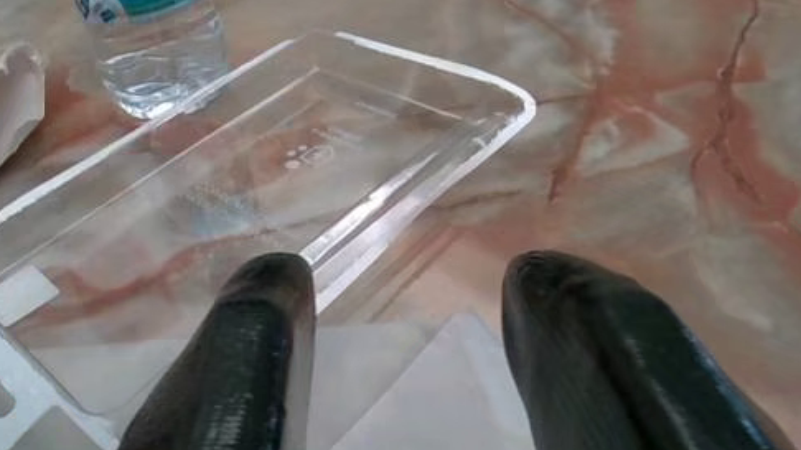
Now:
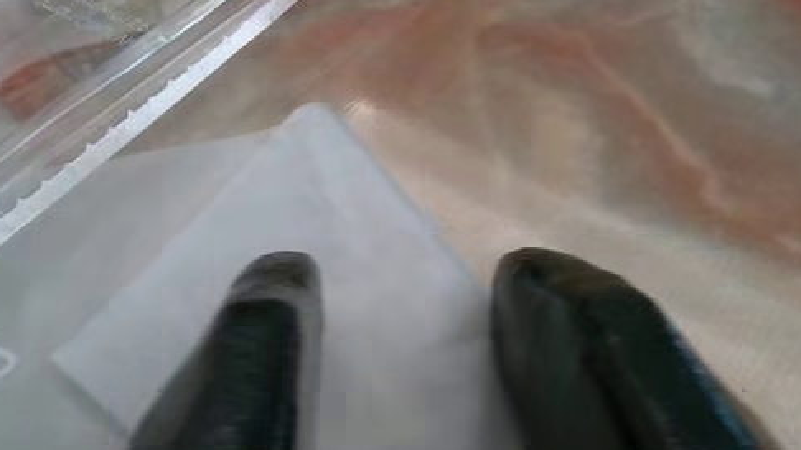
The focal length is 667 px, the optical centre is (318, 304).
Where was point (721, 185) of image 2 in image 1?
hidden
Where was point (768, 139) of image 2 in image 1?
[768, 365]
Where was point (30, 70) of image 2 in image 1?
[183, 256]
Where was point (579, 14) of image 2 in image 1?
[620, 243]
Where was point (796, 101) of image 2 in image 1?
[788, 335]
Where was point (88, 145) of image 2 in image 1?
hidden
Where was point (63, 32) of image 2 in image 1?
[206, 223]
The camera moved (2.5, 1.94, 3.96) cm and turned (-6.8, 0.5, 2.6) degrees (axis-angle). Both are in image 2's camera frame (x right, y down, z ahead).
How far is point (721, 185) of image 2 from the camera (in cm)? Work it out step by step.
Match in image 1: hidden, so can't triangulate
Depth by eye: about 10.8 cm
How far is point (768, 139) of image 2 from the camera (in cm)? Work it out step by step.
Match in image 1: (768, 365)
Lens distortion: small
With the camera's turn undone = (768, 365) rotated by (6.8, -0.5, -2.6) degrees = (759, 265)
Parallax in y = 265 - 139 = 126 px
Pixels from centre = 265 - 304 = -39 px
Depth = (focal length * move down - pixels from centre * move ahead) / parallax = (667 * 1.94 - (-39) * 3.96) / 126 = (1293.98 - (-154.44)) / 126 = 1448.42 / 126 = 11.5 cm
